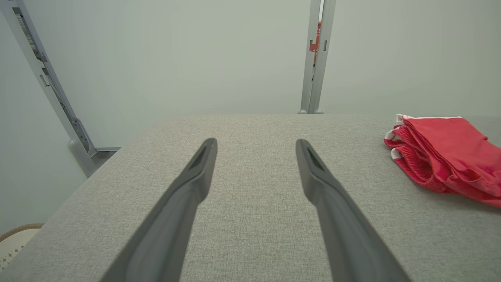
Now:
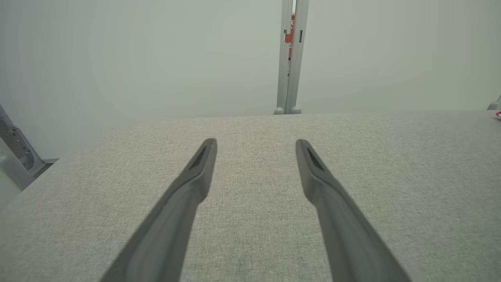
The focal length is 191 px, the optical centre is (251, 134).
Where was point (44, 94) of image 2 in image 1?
[102, 92]
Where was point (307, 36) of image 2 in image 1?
[330, 46]
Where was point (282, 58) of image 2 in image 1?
[307, 65]
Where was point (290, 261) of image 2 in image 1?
[313, 209]
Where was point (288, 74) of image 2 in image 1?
[312, 79]
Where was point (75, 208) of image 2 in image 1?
[155, 172]
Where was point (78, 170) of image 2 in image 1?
[149, 148]
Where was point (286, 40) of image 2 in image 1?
[311, 49]
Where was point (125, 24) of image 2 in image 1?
[174, 36]
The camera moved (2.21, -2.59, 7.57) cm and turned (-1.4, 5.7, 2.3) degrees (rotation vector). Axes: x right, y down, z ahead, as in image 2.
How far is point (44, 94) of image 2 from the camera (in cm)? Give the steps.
Match in image 1: (102, 92)
Lens distortion: too large to triangulate
Estimated depth ≈ 60.9 cm
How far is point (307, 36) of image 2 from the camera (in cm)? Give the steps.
Match in image 1: (330, 46)
Lens distortion: small
Without the rotation = (330, 46) rotated by (1.4, -5.7, -2.3) degrees = (306, 41)
Disparity in y = 41 − 36 = 5 px, too small to triangulate
Estimated depth ≈ 59.4 cm
